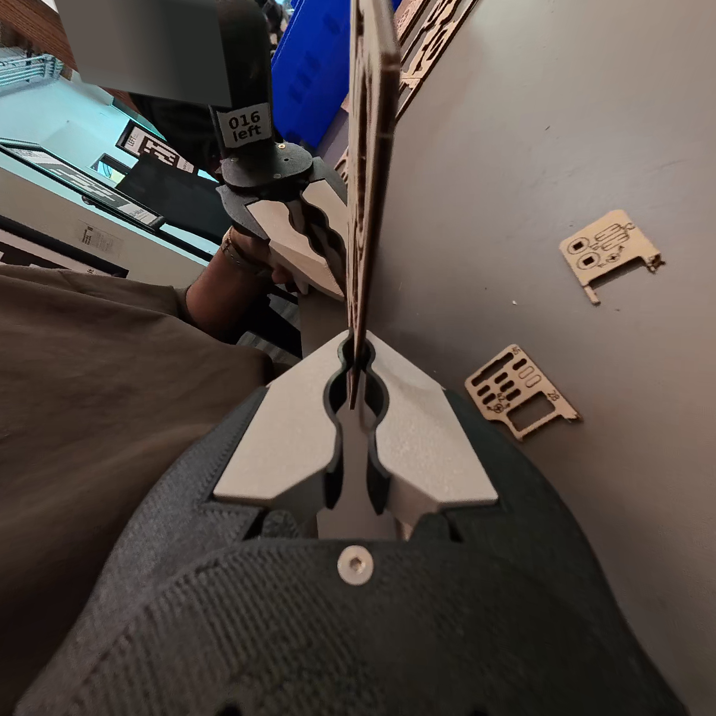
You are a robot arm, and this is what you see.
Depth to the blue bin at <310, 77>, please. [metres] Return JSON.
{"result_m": 0.439}
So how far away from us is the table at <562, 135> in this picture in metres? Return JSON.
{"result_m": 0.147}
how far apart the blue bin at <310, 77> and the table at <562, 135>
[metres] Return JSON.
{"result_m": 0.452}
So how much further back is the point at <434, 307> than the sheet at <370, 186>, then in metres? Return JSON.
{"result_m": 0.115}
